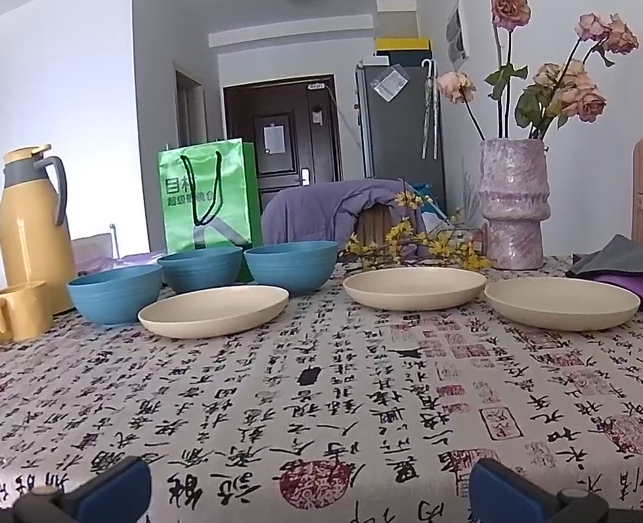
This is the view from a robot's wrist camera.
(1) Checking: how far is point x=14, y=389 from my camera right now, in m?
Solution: 0.428 m
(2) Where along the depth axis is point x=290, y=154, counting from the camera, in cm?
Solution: 526.8 cm
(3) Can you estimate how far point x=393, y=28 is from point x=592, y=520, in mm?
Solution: 4415 mm
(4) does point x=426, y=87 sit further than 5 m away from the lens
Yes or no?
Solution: no
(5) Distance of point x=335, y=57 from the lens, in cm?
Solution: 503.6 cm
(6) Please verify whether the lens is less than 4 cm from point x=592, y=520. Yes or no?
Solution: no
